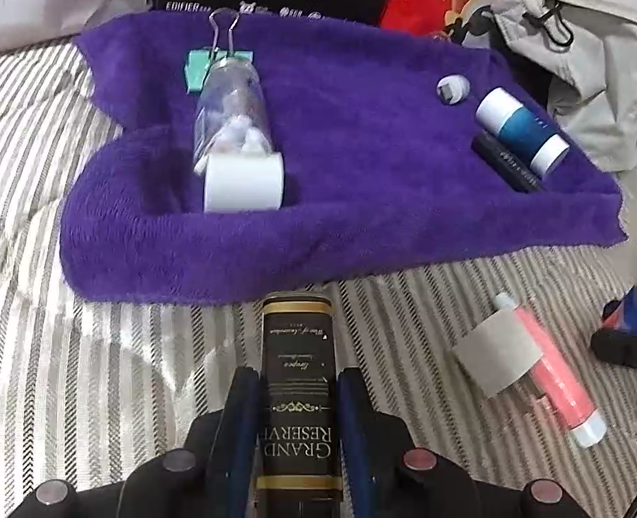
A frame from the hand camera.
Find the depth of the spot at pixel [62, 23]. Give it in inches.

roughly 9.4in

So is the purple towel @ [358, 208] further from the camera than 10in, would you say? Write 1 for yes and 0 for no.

0

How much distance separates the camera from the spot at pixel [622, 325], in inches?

roughly 6.7in

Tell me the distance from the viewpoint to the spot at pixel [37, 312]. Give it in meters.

roughly 0.135m

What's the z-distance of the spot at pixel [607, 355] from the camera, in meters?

roughly 0.175m

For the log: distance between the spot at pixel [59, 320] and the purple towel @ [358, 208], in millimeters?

roughly 123mm

